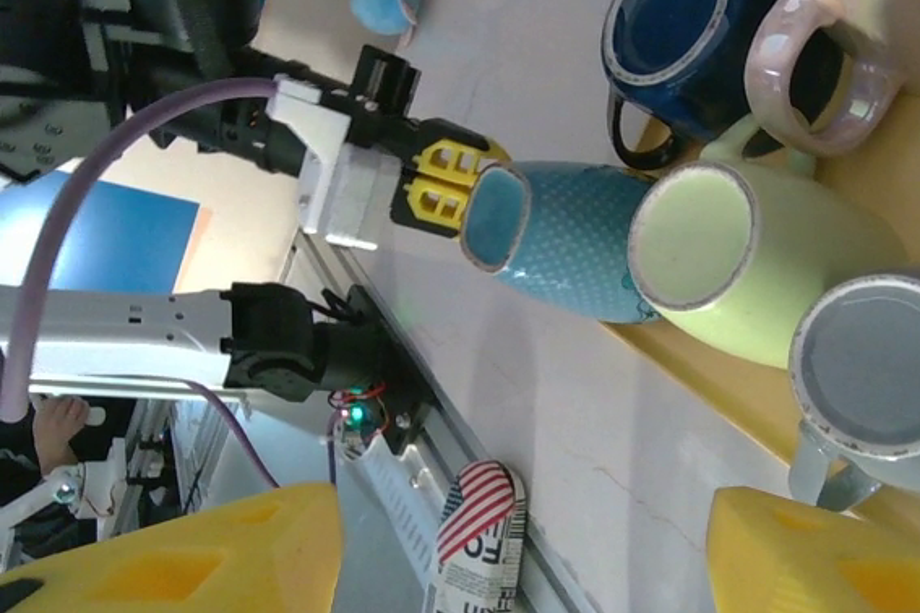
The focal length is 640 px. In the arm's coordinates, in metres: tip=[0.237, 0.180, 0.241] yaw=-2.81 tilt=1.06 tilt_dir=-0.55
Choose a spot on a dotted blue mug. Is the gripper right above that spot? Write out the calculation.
Dotted blue mug: pixel (568, 237)
Where the gripper would land: (882, 490)
Offset right in the picture: about -0.116 m
Offset up in the picture: about 0.106 m
Picture right, in the arm's axes = (cos(yaw), sin(yaw)) = (cos(-2.81), sin(-2.81)) = (-0.946, -0.326)
Picture up, in the arm's axes = (-sin(yaw), cos(yaw)) = (0.326, -0.946)
Move = offset right * picture right + offset up * picture up = -0.116 * (-0.946, -0.326) + 0.106 * (0.326, -0.946) = (0.144, -0.062) m
Goal = tip + move = (0.237, 0.180) + (0.144, -0.062) = (0.381, 0.118) m
Distance to move = sqrt(0.144^2 + (-0.062)^2) = 0.157 m
Lined up (within 0.02 m)? 0.157 >= 0.02, so no
